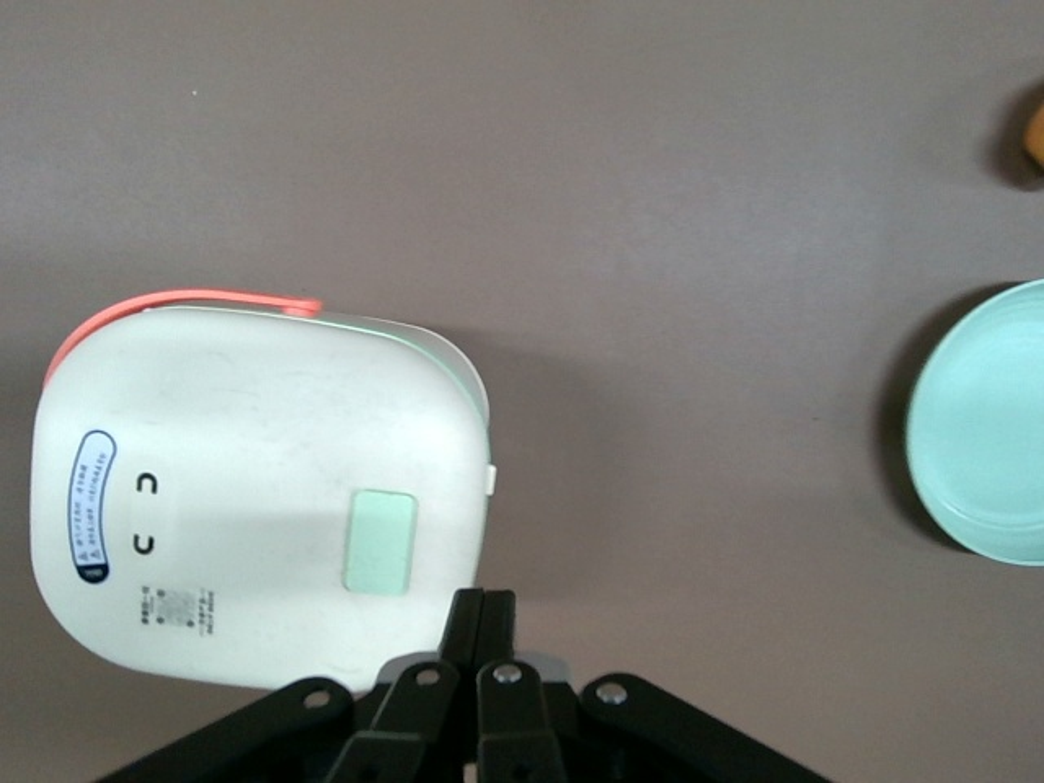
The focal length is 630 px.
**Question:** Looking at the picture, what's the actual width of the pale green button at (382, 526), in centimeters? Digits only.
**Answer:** 2.6

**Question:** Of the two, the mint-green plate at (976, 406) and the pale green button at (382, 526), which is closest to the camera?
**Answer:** pale green button

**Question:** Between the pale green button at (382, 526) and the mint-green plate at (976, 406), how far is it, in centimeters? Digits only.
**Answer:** 40.9

